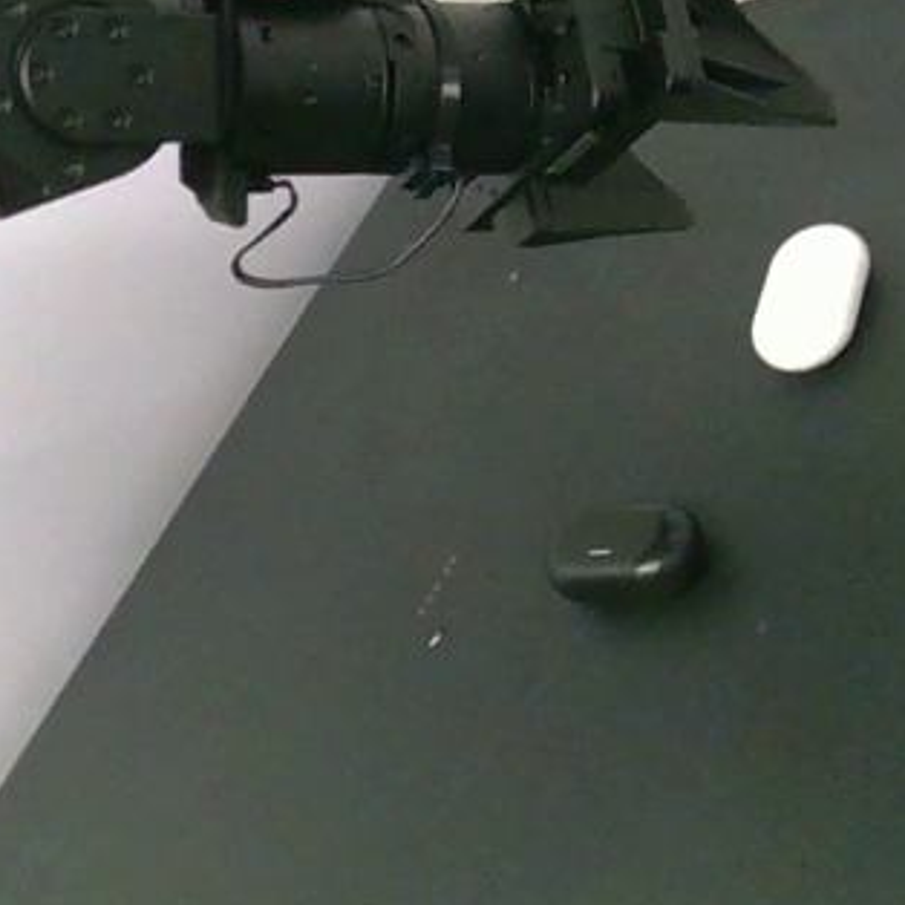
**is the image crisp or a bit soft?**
a bit soft and grainy

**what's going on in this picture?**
a black robot arm with a gripper reaches in at the top over a dark surface holding a rounded white object and a glossy black one.

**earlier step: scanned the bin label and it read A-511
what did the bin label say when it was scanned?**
A-511

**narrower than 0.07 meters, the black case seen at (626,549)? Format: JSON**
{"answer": true}

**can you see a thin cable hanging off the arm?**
yes, a thin looping one

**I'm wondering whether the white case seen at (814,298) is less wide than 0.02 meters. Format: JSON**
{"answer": false}

